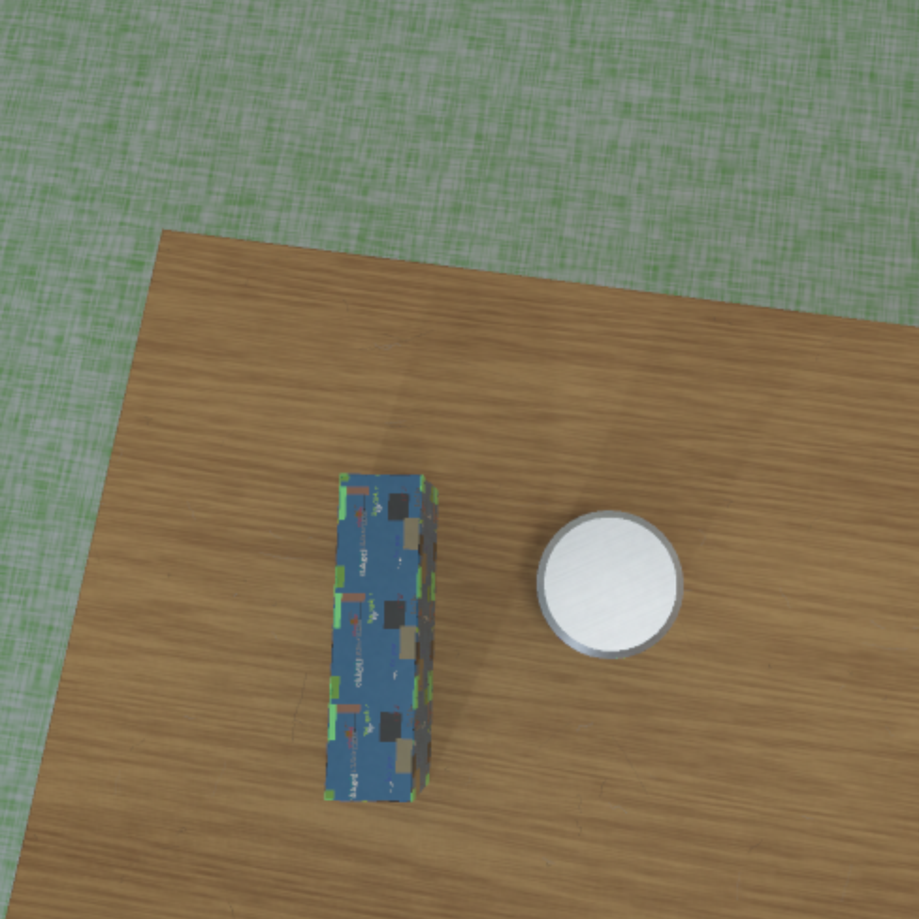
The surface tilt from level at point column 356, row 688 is 0°.
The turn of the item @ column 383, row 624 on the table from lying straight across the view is 89°.
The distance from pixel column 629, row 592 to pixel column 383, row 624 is 13.6 cm.
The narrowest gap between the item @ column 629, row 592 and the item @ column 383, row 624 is 6.5 cm.
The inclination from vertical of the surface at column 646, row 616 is 90°.
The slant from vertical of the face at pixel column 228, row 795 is 90°.
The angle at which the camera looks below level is 79°.
